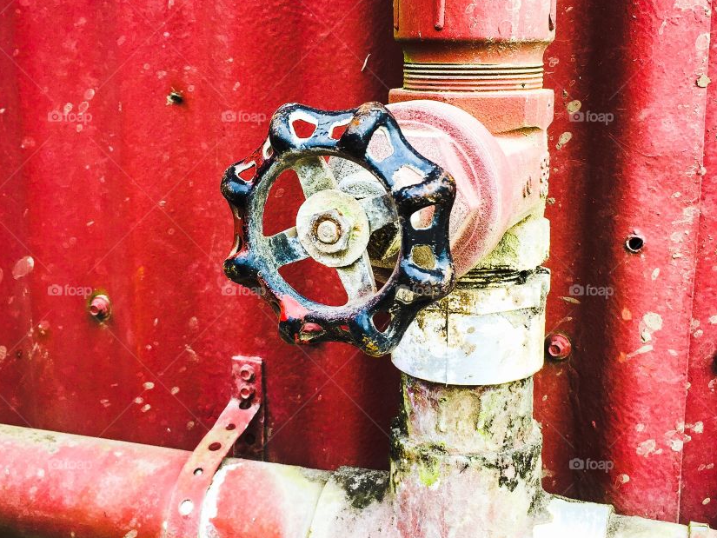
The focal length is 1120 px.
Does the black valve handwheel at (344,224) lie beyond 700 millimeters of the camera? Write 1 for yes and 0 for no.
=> 0
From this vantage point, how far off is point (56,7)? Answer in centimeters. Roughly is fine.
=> 52 centimeters.
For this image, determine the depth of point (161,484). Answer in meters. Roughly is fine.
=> 0.46 meters.
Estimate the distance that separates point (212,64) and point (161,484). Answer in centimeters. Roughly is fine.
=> 19 centimeters.
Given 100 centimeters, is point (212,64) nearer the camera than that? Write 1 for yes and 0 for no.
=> 1
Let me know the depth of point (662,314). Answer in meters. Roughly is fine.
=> 0.46 meters.
